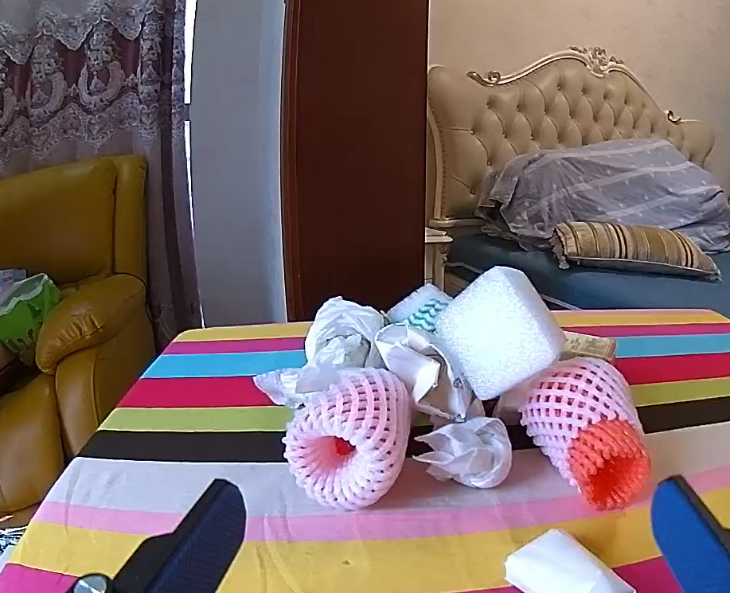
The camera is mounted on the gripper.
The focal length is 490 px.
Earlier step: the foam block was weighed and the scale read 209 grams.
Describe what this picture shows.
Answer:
A gripper's two jaws reach toward a pile of foam netting, crumpled white paper and white foam on a colorful striped tablecloth, with an armchair and a bed in the background.
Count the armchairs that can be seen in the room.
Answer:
There is one armchair.
How far off is the white foam block @ (498, 331) from the bed @ (729, 292)?
Answer:
approx 132.8 cm
What is the Euclidean distance between the surface at (168, 387) and the surface at (328, 115)?
Answer:
56.1 cm or so.
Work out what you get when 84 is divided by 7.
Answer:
84 divided by 7 is 12.
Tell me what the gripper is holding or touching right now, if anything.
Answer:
Nothing
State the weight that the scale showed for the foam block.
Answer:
209 grams
